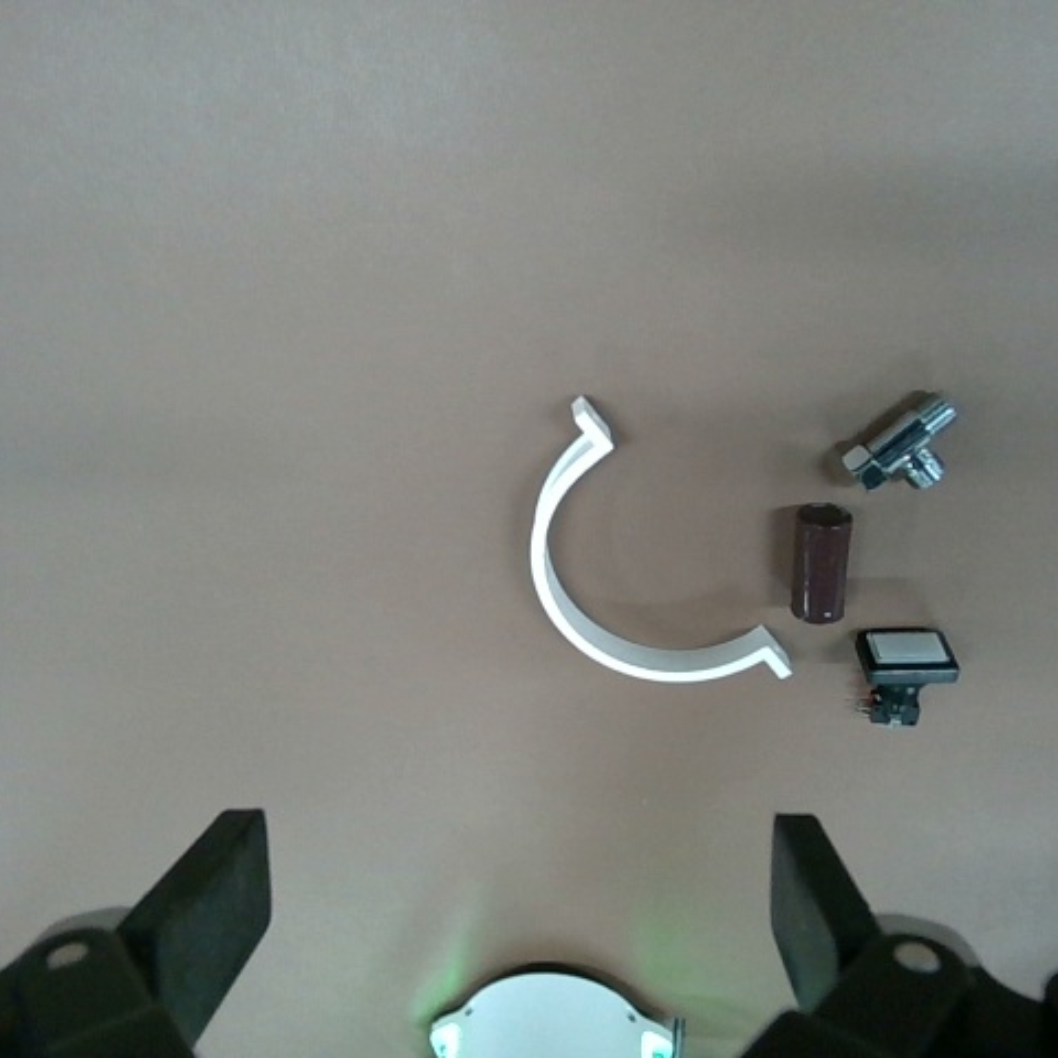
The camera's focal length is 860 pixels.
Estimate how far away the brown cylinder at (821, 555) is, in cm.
47.7
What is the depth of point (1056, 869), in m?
0.580
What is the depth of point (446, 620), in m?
0.509
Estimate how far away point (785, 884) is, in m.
0.142
